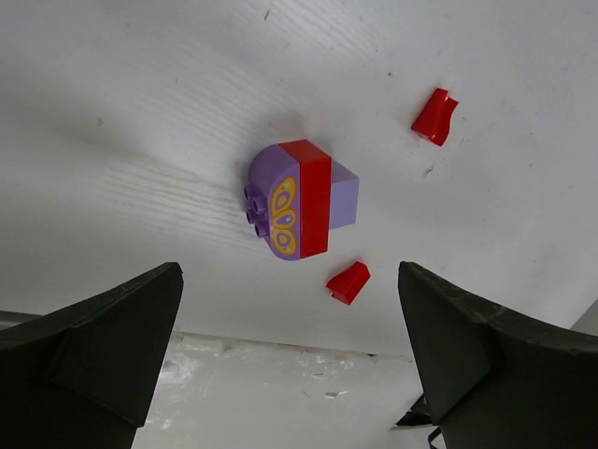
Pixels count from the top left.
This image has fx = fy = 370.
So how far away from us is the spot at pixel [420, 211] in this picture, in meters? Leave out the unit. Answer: 0.299
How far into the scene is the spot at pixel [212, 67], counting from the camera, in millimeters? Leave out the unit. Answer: 177
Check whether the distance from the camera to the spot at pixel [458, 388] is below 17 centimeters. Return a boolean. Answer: True
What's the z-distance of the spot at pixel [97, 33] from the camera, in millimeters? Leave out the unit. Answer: 151
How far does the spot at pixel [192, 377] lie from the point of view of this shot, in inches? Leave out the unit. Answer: 11.0
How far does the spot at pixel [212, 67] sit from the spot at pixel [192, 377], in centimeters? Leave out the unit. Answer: 22.1
